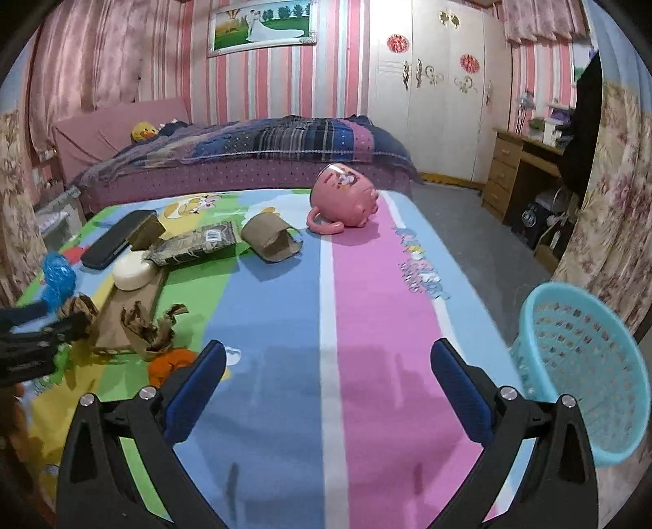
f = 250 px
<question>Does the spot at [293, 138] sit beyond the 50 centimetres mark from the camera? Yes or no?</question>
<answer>Yes.</answer>
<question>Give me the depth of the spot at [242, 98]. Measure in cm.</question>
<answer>238.9</answer>
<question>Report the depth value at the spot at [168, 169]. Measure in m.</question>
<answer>0.990</answer>
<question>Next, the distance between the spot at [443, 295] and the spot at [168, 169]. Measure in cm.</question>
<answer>128.3</answer>
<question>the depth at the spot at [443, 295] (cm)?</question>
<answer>23.0</answer>
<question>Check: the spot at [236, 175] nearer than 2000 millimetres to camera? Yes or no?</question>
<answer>Yes.</answer>
